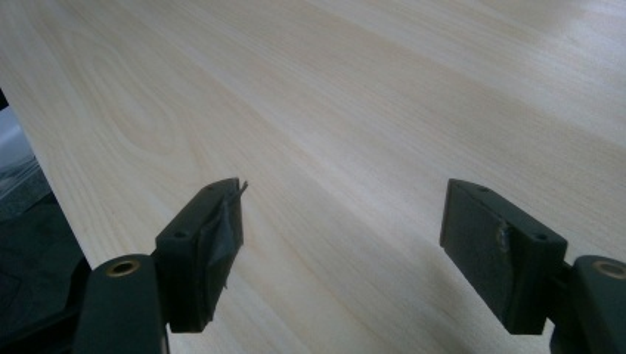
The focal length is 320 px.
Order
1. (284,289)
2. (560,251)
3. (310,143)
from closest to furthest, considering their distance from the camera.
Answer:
(560,251) → (284,289) → (310,143)

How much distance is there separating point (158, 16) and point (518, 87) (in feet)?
0.79

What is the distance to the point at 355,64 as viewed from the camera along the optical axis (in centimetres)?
17.7

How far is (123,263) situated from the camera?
0.208 ft

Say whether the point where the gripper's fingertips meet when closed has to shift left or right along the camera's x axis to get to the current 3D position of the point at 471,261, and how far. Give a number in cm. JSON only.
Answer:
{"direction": "right", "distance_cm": 3.3}

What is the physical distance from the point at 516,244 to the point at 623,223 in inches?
3.34

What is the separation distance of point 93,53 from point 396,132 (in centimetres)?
22.5

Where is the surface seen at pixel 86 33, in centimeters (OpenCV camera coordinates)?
(-17.6, -11.2, 24.7)

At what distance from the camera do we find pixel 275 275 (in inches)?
5.23

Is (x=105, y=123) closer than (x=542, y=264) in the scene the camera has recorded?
No

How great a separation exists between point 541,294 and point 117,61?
26.3cm

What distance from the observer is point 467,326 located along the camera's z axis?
0.366ft

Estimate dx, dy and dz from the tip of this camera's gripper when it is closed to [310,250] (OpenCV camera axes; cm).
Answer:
(-1.0, 2.4, 2.2)

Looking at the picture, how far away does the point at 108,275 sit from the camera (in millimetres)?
60

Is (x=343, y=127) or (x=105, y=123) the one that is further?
(x=105, y=123)

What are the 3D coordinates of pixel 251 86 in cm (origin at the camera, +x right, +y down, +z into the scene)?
(-3.5, -5.2, 18.5)

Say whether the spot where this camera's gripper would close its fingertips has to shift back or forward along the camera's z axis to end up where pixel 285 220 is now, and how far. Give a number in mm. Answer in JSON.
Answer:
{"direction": "forward", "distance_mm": 31}

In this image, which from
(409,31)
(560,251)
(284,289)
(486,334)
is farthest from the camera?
(409,31)

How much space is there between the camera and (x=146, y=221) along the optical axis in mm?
157

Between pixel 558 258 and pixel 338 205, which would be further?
pixel 338 205

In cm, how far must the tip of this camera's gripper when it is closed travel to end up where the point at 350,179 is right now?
3.5

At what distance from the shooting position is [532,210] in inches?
4.90

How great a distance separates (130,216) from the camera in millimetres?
160

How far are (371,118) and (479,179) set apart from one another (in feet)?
0.18

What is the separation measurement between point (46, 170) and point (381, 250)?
0.20m

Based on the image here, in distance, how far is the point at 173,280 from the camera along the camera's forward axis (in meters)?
0.07

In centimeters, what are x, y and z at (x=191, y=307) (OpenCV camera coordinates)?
(-2.5, 2.7, 6.6)
